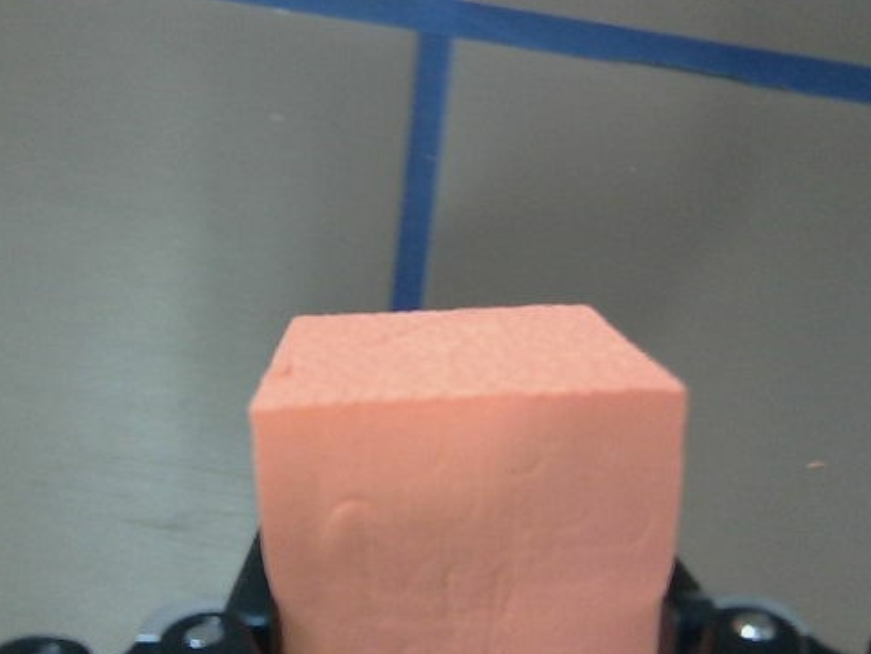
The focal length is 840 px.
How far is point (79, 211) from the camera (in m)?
0.25
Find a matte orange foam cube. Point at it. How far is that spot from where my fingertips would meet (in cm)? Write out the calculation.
Where the fingertips would meet: at (453, 550), depth ≈ 15.9 cm
Matte orange foam cube: at (469, 469), depth ≈ 12.2 cm
Ahead = object depth − fingertip depth = 12.2 − 15.9 = -3.7 cm
Right of the fingertips ≈ 0.0 cm
Down from the fingertips ≈ -2.1 cm
Total distance = √(ahead² + right² + down²) = √((-3.7)² + 0.0² + (-2.1)²) = 4.3 cm
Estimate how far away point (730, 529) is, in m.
0.26
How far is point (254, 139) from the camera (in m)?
0.24
